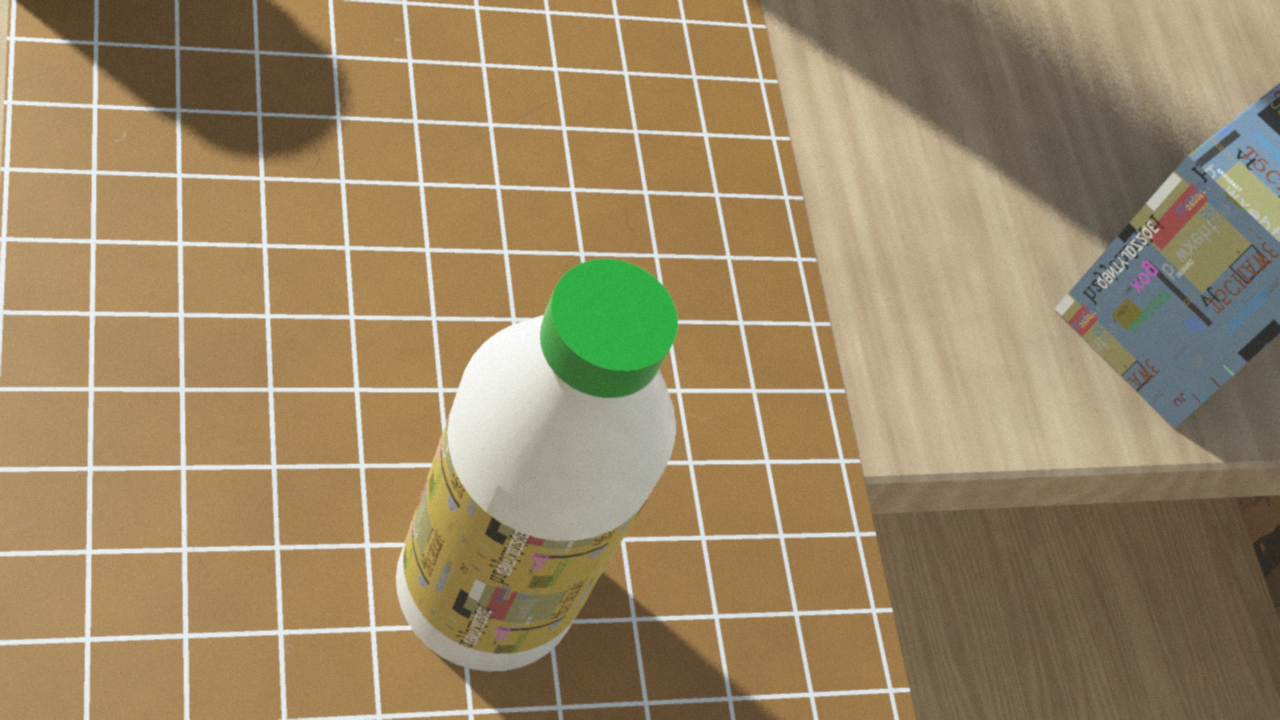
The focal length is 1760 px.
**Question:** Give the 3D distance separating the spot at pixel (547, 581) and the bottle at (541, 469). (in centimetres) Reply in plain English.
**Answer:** The distance from the spot at pixel (547, 581) to the bottle at (541, 469) is 5.4 centimetres.

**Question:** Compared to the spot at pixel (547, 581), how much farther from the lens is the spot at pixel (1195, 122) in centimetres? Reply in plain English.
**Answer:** Subtracting the depth of the spot at pixel (547, 581) from that of the spot at pixel (1195, 122) gives 25.3 centimetres.

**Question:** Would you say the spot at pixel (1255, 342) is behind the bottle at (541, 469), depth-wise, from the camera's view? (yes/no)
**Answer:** yes

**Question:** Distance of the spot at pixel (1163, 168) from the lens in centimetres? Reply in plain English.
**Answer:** The camera sees the spot at pixel (1163, 168) at a depth of 70.0 centimetres.

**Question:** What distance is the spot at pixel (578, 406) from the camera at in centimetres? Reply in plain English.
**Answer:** The depth of the spot at pixel (578, 406) is 41.2 centimetres.

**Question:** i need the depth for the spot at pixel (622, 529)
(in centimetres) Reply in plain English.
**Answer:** The camera sees the spot at pixel (622, 529) at a depth of 45.5 centimetres.

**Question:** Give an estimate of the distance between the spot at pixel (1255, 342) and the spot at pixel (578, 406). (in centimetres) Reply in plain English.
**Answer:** The Euclidean distance from the spot at pixel (1255, 342) to the spot at pixel (578, 406) measures 28.2 centimetres.

